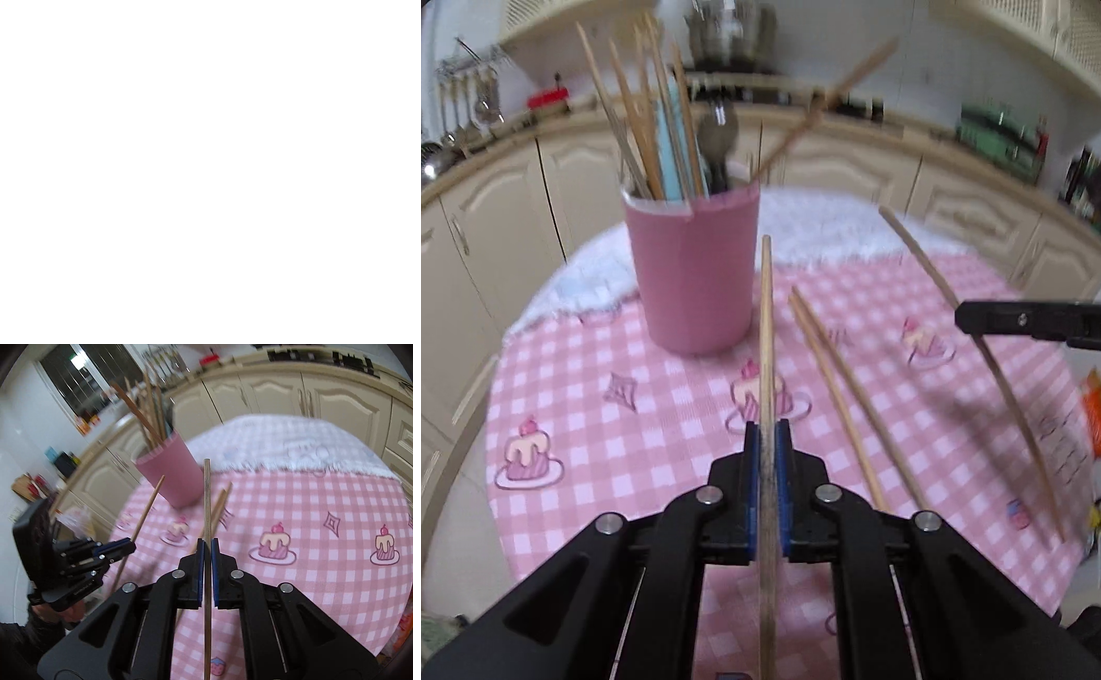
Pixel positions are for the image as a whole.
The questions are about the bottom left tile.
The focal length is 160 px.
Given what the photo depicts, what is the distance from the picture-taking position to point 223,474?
27.6cm

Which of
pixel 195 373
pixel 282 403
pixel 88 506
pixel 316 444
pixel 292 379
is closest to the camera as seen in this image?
pixel 316 444

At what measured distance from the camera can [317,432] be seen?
23.4 centimetres

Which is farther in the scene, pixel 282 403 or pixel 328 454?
pixel 282 403

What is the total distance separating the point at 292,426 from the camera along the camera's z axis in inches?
10.84

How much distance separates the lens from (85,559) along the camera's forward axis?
0.552 ft

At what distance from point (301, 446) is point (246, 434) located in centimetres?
12.8

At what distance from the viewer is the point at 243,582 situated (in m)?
0.073

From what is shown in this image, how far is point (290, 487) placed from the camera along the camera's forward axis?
0.671ft

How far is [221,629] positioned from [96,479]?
119.5 cm

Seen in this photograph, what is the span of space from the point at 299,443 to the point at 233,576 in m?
0.263

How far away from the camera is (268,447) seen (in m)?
0.267

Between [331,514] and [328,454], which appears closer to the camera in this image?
[331,514]

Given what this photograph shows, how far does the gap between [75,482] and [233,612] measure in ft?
4.071

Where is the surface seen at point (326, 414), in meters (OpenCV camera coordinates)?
(0.520, -0.385, 0.470)

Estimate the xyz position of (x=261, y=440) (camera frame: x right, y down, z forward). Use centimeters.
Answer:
(10.7, -12.4, 28.6)

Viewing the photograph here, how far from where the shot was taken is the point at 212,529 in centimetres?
21.8
